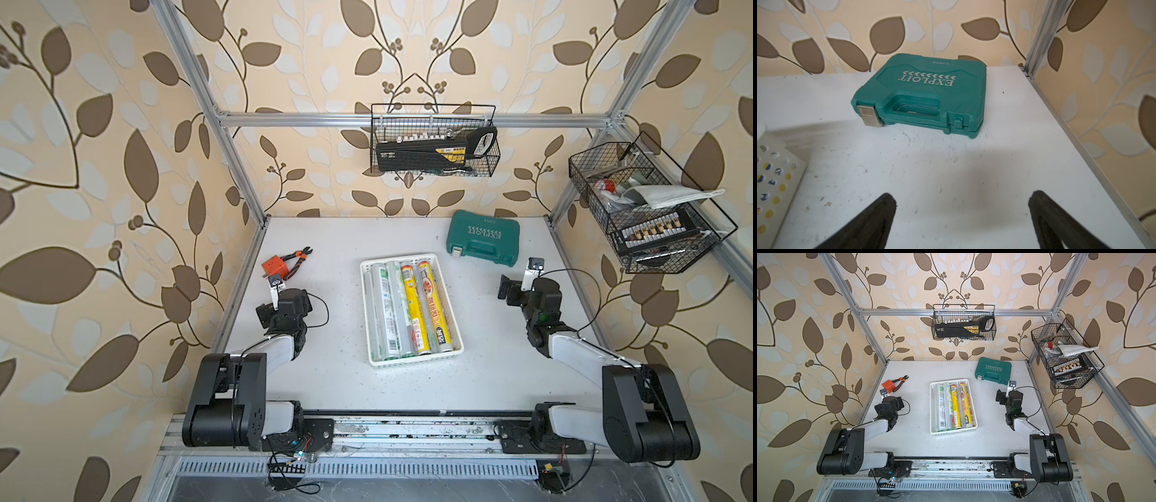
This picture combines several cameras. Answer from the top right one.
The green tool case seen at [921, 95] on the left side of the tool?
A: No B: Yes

B

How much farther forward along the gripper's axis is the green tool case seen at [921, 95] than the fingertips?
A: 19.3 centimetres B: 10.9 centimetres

A

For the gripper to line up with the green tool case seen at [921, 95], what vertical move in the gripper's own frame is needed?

up 1.4 centimetres

